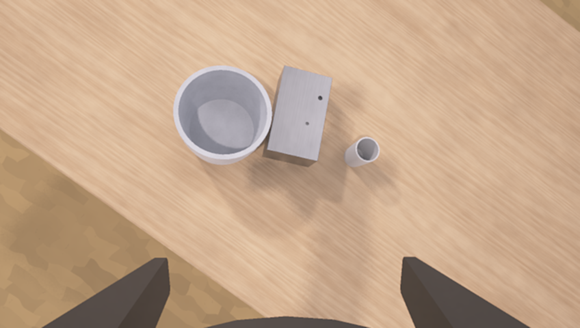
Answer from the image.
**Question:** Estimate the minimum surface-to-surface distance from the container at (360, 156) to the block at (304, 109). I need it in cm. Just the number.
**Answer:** 4.2

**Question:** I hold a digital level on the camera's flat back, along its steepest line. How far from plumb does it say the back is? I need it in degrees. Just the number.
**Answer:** 76

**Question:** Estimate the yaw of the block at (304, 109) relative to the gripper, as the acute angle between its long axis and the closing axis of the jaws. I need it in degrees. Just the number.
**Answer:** 79

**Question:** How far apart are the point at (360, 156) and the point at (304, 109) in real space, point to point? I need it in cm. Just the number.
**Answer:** 10.6

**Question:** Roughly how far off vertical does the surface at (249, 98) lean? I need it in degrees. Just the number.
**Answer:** 6

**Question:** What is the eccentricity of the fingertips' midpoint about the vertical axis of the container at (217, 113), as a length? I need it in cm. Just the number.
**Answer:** 14.2

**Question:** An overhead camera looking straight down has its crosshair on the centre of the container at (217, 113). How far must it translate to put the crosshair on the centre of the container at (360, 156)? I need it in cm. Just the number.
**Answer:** 17.4

